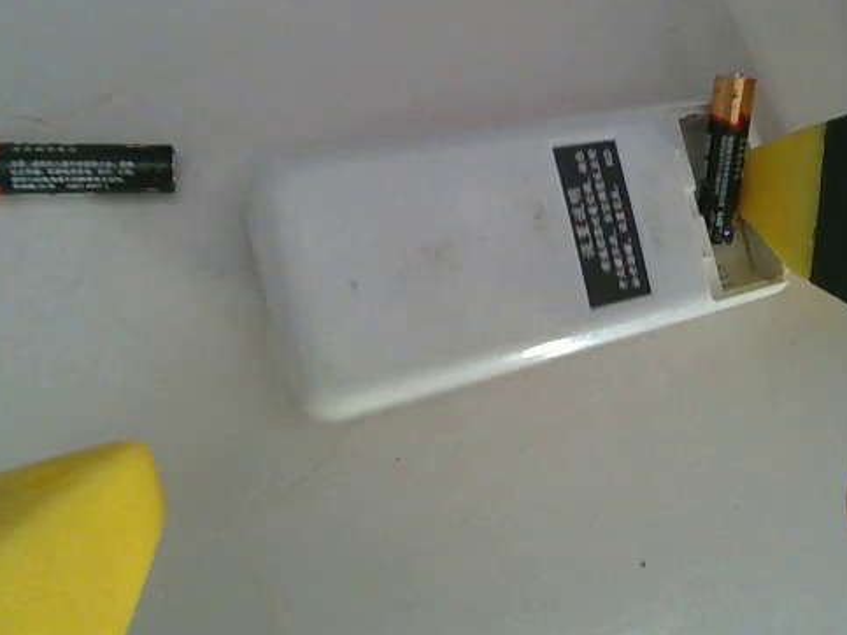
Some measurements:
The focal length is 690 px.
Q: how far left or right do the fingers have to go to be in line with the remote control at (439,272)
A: left 1.3 cm
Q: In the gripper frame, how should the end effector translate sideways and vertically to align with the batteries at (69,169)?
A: left 8.3 cm; up 2.4 cm
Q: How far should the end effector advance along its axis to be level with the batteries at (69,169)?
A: 5.2 cm
